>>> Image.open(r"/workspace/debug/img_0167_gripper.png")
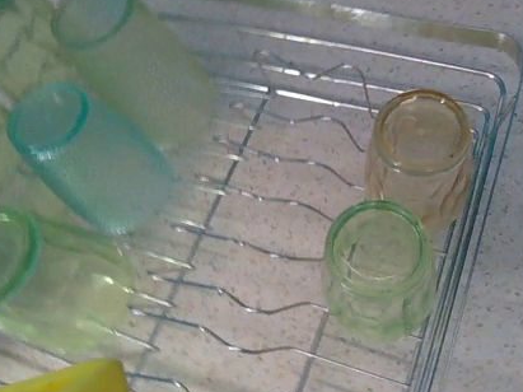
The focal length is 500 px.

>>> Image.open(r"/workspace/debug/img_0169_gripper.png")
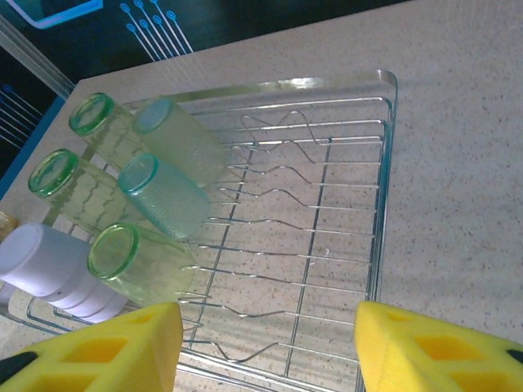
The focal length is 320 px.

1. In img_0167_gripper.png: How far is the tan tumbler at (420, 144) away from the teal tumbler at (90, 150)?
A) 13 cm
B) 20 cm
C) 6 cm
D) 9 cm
B)
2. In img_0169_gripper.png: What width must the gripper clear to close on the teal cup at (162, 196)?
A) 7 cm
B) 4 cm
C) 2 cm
A)
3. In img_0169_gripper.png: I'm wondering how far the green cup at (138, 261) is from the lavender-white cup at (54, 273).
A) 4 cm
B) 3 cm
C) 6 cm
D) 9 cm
D)
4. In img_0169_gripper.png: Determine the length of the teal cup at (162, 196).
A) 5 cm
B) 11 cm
B)
